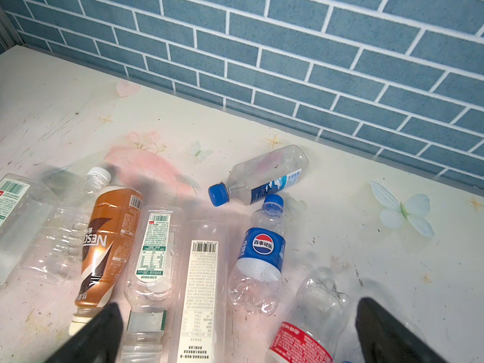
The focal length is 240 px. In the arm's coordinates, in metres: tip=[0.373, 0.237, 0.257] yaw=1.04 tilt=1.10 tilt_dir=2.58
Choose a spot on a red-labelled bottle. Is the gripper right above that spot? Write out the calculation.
Red-labelled bottle: pixel (302, 347)
Where the gripper would land: (221, 345)
Offset right in the image ≈ 0.083 m
Offset up in the image ≈ -0.001 m
Image right, in the arm's axes = (cos(yaw), sin(yaw)) = (cos(1.04), sin(1.04)) = (0.506, 0.862)
Image up, in the arm's axes = (-sin(yaw), cos(yaw)) = (-0.862, 0.506)
Move = offset right * image right + offset up * image up = 0.083 * (0.506, 0.862) + (-0.001) * (-0.862, 0.506) = (0.043, 0.071) m
Target = tip + move = (0.373, 0.237) + (0.043, 0.071) = (0.416, 0.308) m
Length of the move = sqrt(0.043^2 + 0.071^2) = 0.083 m
Lined up (within 0.02 m)? 0.083 >= 0.02, so no
